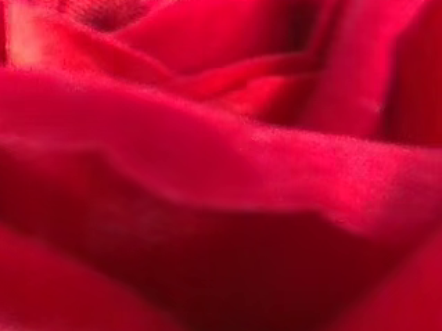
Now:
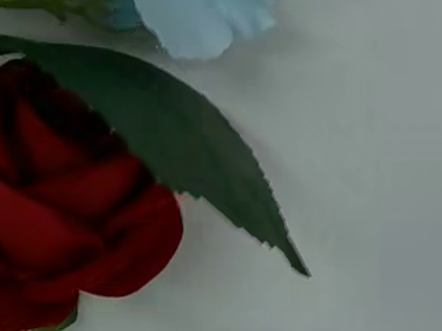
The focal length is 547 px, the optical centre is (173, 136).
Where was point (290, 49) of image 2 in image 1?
out of view
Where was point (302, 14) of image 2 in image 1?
out of view
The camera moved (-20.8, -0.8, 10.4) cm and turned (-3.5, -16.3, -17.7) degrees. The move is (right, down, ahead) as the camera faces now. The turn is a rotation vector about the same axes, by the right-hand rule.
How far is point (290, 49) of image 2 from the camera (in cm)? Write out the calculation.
Same point in image 1: out of view, so can't triangulate
Estimated depth ≈ 17.6 cm
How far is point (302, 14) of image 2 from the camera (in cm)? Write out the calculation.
Same point in image 1: out of view, so can't triangulate
Estimated depth ≈ 17.2 cm
